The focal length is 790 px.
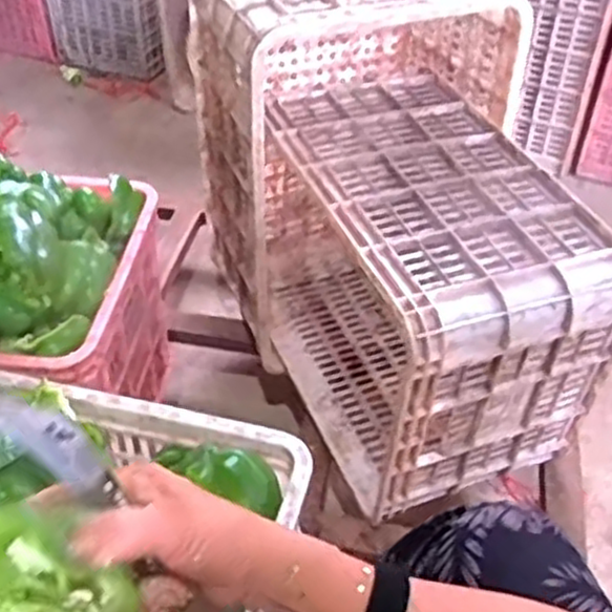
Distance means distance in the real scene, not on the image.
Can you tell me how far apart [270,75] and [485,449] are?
2.013ft

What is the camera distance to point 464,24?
3.498 feet

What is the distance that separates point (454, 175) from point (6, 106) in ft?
4.679

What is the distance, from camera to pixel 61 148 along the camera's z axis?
1823 millimetres

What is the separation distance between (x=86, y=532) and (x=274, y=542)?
11.0cm

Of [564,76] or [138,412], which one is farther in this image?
[564,76]

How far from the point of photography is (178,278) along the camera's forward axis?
1.444 meters

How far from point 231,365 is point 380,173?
0.503 meters

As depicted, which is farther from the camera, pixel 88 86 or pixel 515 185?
pixel 88 86

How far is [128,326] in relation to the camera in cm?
94.9

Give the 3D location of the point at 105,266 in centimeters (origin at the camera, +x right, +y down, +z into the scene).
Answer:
(-23.2, -4.6, 90.4)

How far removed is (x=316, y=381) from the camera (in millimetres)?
1125

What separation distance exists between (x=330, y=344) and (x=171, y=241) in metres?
0.396

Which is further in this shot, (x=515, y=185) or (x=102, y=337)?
(x=515, y=185)

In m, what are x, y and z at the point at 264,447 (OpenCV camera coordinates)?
(-0.039, 0.131, 0.721)

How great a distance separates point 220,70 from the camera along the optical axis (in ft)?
3.335

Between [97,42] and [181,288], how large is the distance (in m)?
0.866

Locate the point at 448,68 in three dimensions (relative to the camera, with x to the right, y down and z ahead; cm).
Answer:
(19.4, -32.2, 110.2)

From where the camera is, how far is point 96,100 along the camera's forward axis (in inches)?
79.57

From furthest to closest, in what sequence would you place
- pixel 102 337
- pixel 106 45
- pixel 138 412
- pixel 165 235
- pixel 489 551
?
pixel 106 45 → pixel 165 235 → pixel 102 337 → pixel 138 412 → pixel 489 551

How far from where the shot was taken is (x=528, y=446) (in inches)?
38.67

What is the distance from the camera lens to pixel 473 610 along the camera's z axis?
0.431 metres

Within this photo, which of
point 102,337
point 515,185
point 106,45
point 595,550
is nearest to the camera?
point 102,337
